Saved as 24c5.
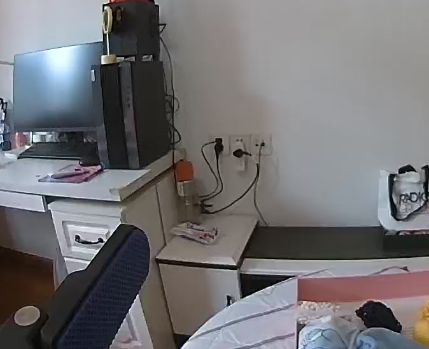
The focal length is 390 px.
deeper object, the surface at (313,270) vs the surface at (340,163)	the surface at (340,163)
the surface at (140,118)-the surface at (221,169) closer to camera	the surface at (140,118)
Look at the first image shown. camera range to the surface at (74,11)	1.58 m
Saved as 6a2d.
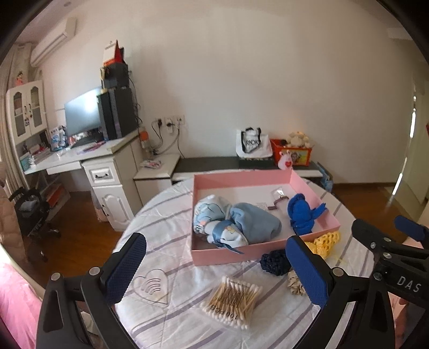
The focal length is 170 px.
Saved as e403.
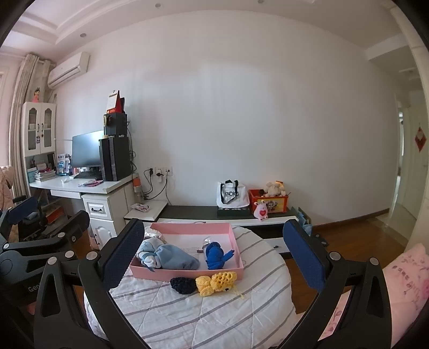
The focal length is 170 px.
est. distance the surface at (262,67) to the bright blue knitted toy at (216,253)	1.55 m
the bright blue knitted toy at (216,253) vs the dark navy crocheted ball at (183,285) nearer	the dark navy crocheted ball
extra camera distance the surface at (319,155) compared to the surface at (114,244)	1.36 m
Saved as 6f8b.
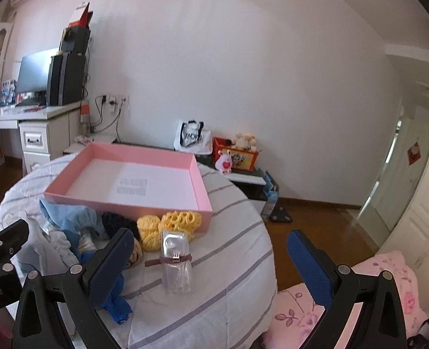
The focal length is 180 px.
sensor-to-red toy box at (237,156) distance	1.33 m
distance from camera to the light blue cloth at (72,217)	0.17 m
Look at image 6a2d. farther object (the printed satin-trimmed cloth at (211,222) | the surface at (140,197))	the surface at (140,197)
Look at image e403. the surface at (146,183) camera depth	1.52 m
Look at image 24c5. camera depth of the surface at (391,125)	1.38 m
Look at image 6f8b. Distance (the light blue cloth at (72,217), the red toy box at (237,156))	1.22 m
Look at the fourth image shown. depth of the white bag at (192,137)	1.28 m
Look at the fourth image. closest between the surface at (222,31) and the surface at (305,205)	the surface at (222,31)
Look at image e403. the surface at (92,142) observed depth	1.32 m
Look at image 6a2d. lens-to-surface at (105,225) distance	1.36 m
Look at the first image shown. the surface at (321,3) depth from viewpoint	1.32 m
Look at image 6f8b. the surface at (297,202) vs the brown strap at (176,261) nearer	the brown strap at (176,261)
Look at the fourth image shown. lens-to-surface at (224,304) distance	0.18 m
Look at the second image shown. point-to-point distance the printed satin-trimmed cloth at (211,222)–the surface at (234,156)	1.14 m
